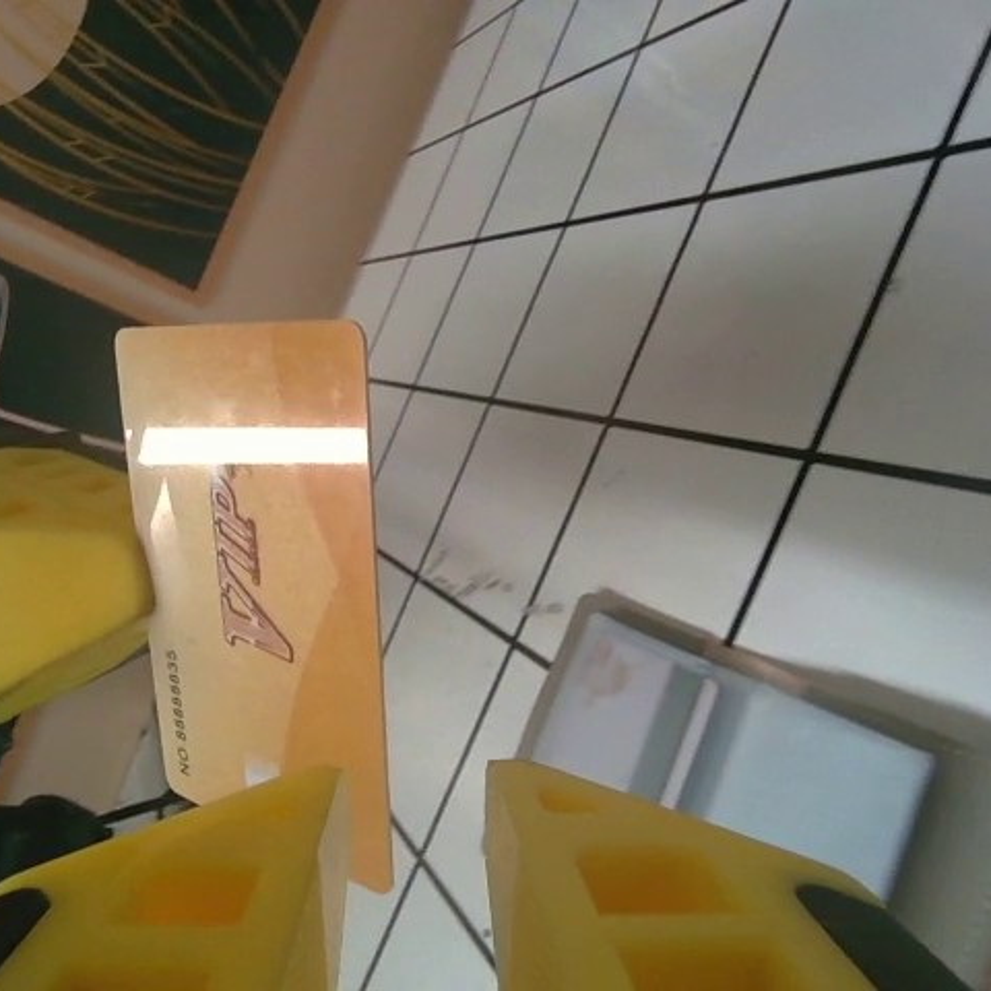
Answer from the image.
Is the separation between the card holder at pixel 773,731 and the tool tip below 20 centimeters? Format: JSON
=> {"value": true}
I need the approach-axis distance from the fingertips to the tan-gold credit card at pixel 259,599. In centimetres, please. Format: JSON
=> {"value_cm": 3.8}
Measure how far the tan-gold credit card at pixel 259,599 sits above or below the gripper's centerline in the wrist view. In centimetres, please. Format: JSON Positive means down.
=> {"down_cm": -0.3}
Sideways, where's the tan-gold credit card at pixel 259,599 compared to the fingertips? In centimetres, please. Format: JSON Positive means right.
=> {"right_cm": -2.4}
